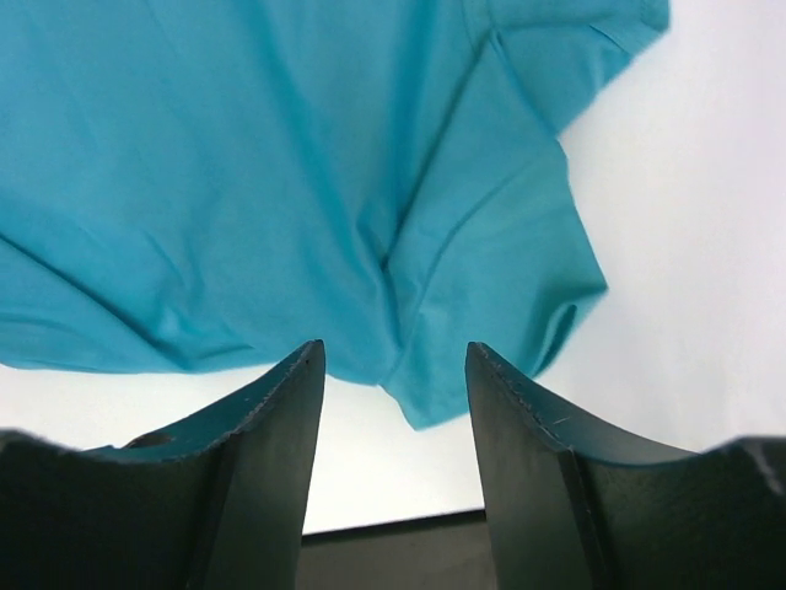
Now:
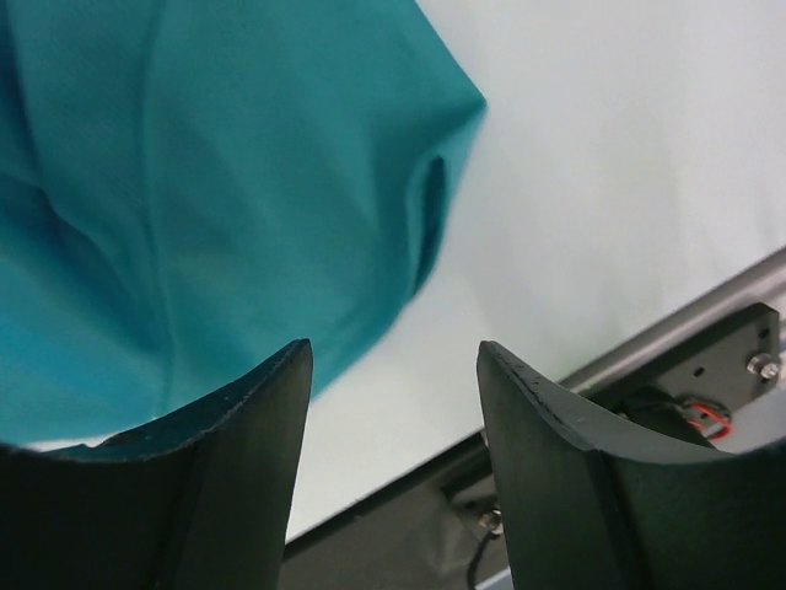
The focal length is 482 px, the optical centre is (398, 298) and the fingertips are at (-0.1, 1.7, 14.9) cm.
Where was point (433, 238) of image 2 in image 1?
[555, 349]
